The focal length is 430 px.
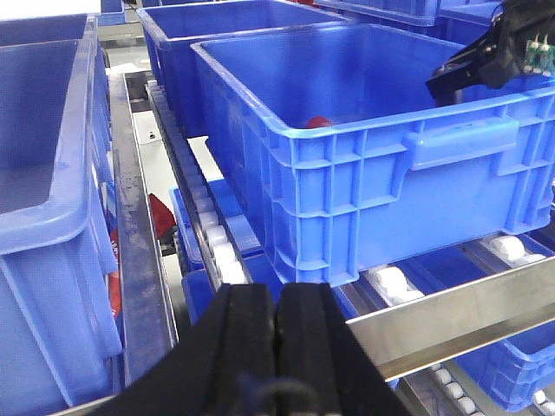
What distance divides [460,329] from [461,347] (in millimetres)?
25

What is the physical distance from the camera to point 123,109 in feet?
2.554

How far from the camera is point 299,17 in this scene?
93.9 cm

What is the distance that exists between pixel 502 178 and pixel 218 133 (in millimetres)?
361

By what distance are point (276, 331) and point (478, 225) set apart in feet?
1.391

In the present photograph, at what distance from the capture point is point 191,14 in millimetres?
1013

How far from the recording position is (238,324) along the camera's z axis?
96 millimetres

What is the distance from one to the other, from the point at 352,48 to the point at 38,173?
1.787ft

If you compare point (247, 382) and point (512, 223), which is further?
point (512, 223)

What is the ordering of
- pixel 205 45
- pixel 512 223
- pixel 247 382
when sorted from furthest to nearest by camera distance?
pixel 205 45 → pixel 512 223 → pixel 247 382

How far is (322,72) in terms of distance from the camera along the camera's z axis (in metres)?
0.762

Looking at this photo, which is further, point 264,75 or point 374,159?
point 264,75

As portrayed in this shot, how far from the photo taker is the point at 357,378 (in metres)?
0.077

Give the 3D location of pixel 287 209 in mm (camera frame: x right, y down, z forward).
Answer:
(20, 19, 383)

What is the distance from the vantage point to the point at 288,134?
1.085ft

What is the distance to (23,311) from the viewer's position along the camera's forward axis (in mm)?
246

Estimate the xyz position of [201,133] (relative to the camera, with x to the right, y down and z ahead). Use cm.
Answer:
(-10.8, -9.3, 72.7)

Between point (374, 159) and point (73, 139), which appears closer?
point (73, 139)

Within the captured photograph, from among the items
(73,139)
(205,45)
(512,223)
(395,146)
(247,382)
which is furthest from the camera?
(205,45)

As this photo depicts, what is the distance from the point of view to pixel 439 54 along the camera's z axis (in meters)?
0.588

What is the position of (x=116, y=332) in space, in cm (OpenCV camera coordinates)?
(-10.4, 10.1, 30.2)

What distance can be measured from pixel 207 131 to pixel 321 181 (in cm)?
37.3

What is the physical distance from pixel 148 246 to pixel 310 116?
457 millimetres
